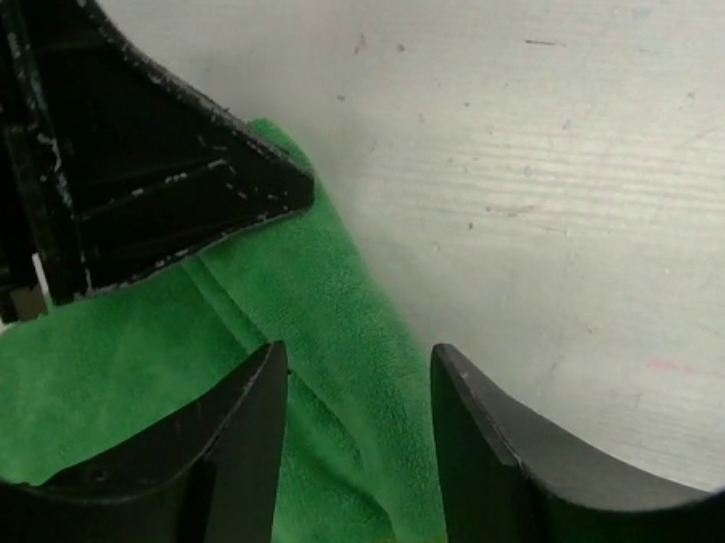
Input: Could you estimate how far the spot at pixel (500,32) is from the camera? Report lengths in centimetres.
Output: approx. 21.9 cm
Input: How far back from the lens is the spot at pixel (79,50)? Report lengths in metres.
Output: approx. 0.140 m
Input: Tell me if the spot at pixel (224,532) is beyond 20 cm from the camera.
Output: no
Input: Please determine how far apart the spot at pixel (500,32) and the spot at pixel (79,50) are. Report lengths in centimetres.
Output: approx. 14.0 cm
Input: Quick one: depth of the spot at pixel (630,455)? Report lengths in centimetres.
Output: approx. 21.0 cm
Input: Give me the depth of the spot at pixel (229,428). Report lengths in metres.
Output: approx. 0.091 m
